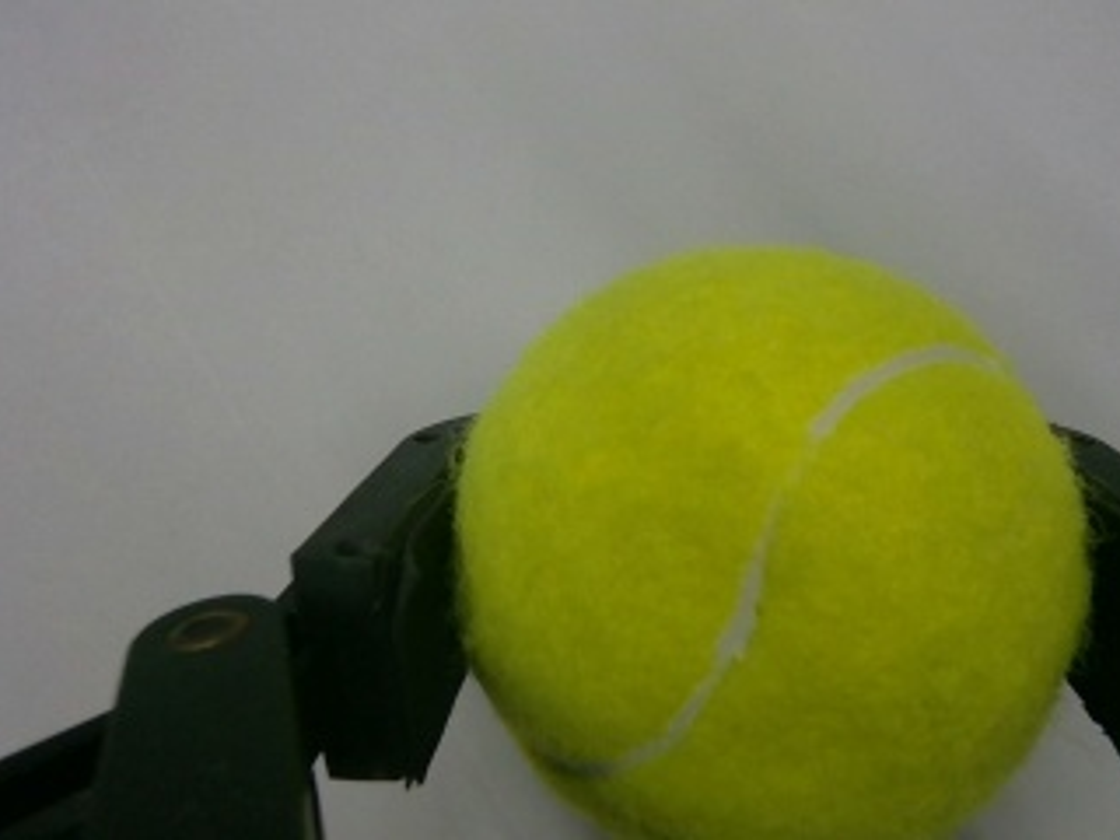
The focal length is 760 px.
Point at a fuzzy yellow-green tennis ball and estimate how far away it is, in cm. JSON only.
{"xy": [771, 512], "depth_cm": 5.9}
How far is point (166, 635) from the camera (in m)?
0.062
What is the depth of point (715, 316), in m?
0.066
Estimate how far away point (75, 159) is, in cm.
13.9
